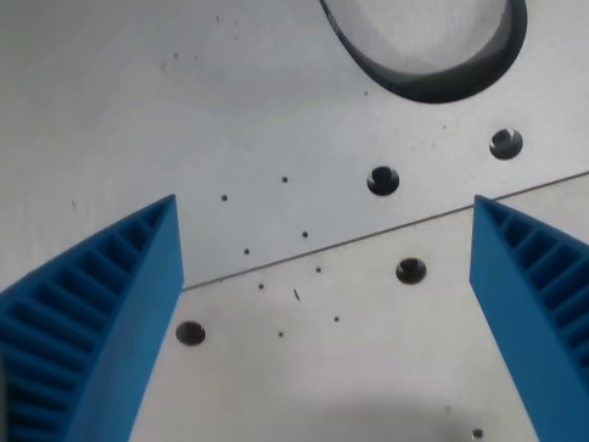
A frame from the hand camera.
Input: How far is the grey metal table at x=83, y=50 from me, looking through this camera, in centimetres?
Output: about 38.3 centimetres
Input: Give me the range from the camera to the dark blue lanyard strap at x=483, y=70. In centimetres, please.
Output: about 38.0 centimetres
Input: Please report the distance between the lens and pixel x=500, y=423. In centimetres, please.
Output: about 48.9 centimetres
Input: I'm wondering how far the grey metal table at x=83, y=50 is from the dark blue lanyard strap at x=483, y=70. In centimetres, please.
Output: about 20.7 centimetres
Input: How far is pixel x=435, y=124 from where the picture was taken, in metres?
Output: about 0.398 metres
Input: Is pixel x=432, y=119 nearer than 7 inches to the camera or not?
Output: no
